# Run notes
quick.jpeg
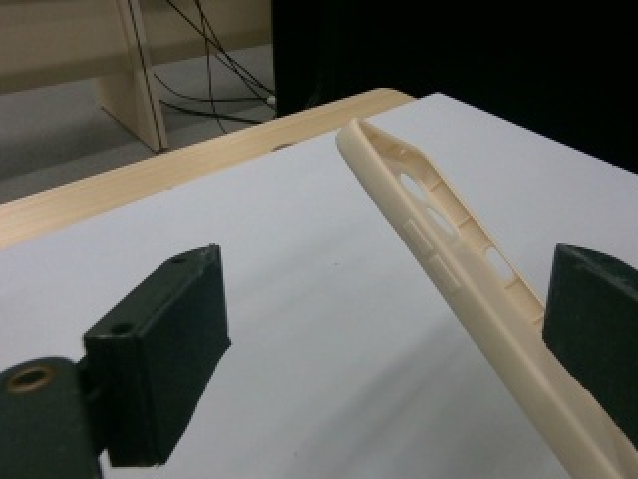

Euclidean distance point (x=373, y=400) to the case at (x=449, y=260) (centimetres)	14
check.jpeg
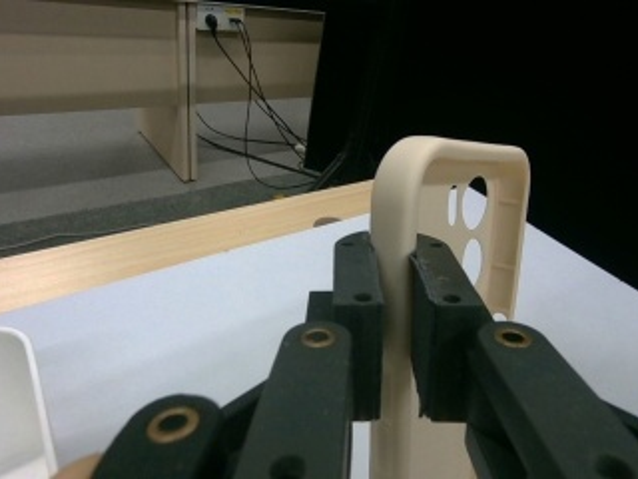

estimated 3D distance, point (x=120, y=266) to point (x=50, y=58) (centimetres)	121
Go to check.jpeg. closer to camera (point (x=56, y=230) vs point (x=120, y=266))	point (x=120, y=266)
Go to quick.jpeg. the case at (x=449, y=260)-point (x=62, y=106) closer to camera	case at (x=449, y=260)
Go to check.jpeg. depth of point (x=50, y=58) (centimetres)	133
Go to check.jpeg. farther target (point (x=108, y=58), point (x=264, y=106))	point (x=264, y=106)
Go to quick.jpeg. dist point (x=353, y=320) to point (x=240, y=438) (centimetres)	10
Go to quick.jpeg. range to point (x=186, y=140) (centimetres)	177
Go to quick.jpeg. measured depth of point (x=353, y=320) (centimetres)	29
